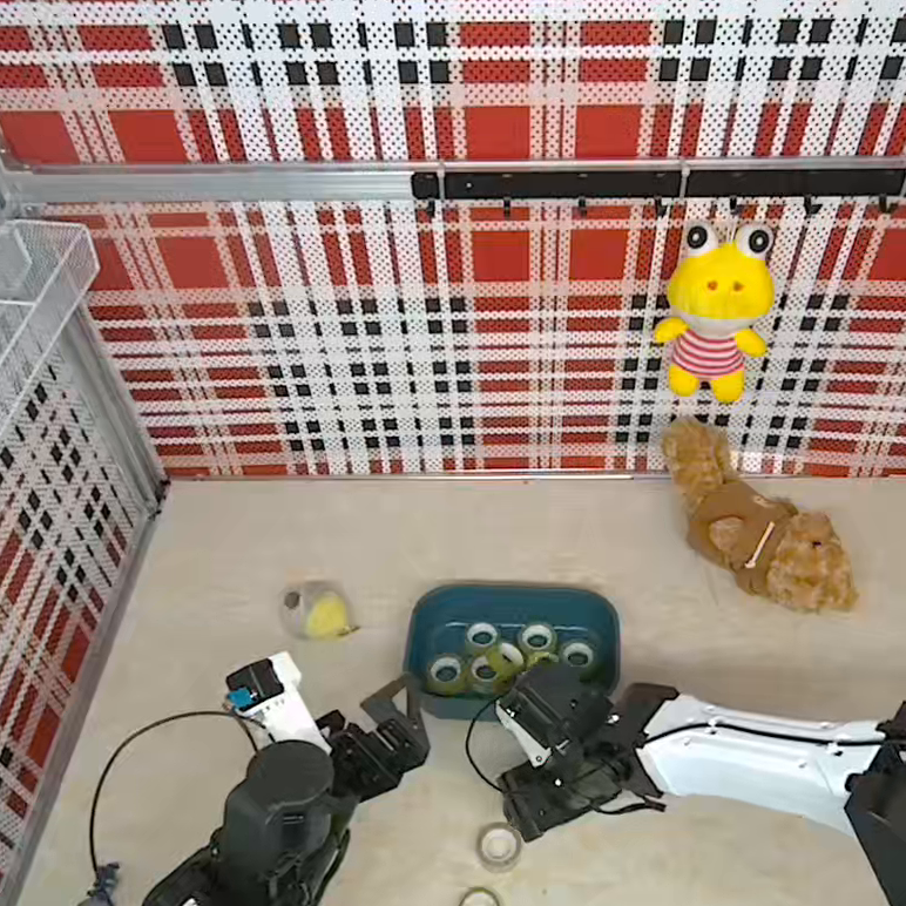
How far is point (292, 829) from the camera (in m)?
0.56
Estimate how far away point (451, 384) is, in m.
1.18
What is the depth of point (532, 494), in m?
1.24
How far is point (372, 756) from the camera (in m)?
0.67
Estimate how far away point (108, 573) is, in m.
1.18
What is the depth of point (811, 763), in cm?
53.8
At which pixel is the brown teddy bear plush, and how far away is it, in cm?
(778, 552), 104.3 cm
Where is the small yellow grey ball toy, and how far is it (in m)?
(323, 610), 1.028 m
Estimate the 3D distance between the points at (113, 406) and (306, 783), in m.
0.78
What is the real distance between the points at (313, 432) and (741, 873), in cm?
82.0
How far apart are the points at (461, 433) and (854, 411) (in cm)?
55.8
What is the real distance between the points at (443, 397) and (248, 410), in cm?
27.3
